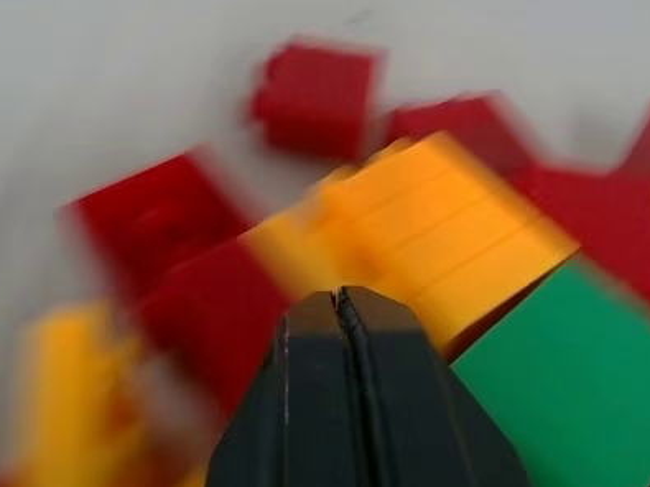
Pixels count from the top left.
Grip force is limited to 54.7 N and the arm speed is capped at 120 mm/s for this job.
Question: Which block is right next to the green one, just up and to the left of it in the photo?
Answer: A yellow-orange block is right next to the green one.

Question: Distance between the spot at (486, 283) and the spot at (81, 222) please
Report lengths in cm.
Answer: 7.9 cm

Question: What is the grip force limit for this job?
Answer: The grip force limit is 54.7 N.

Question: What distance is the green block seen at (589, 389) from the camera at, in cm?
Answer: 9.8 cm

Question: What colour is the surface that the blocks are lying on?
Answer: The surface is a light grey.

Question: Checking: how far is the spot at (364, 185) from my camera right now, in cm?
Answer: 12.7 cm

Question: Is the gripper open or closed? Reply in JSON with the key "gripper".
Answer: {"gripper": "closed"}

